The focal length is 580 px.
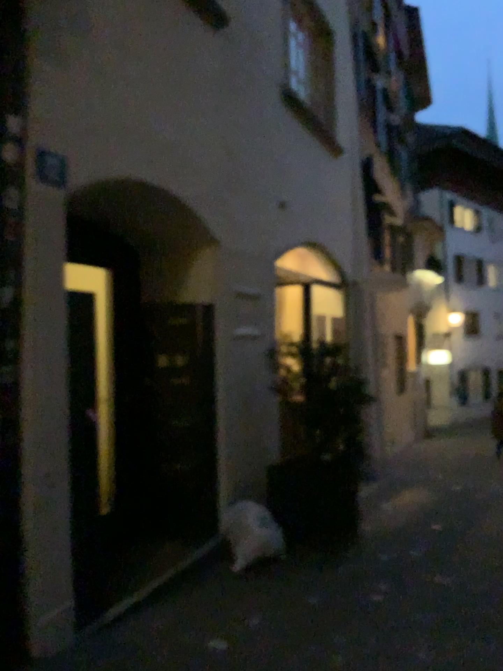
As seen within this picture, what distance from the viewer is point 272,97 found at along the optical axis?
4961 millimetres

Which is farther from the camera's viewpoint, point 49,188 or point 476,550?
point 476,550

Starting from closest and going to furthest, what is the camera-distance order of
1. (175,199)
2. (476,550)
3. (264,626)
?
(264,626)
(175,199)
(476,550)

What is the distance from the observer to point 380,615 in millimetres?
3080

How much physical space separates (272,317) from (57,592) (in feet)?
8.87

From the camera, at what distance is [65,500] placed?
2.64 metres

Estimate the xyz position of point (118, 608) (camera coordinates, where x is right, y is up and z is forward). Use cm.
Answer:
(-70, -147, 302)

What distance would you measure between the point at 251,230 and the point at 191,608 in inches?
108

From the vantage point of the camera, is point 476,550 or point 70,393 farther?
point 476,550

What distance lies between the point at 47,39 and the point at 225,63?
1.83m

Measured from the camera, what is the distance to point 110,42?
3.01 m

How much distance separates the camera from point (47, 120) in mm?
2598

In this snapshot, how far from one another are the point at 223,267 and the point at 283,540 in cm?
200

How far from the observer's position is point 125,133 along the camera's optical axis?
122 inches

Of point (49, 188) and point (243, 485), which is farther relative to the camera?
point (243, 485)

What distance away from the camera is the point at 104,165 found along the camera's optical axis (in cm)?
295

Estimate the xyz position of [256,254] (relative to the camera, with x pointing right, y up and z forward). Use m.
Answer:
(0.05, 0.60, 4.64)

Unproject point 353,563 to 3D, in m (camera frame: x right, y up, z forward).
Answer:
(0.70, -1.59, 3.89)

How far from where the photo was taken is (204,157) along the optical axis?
3906 millimetres

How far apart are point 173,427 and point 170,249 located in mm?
1308

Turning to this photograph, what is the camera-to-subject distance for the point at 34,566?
251 cm

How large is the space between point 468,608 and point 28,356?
2.74 meters

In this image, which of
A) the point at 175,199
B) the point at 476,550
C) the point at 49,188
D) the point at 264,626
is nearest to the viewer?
the point at 49,188
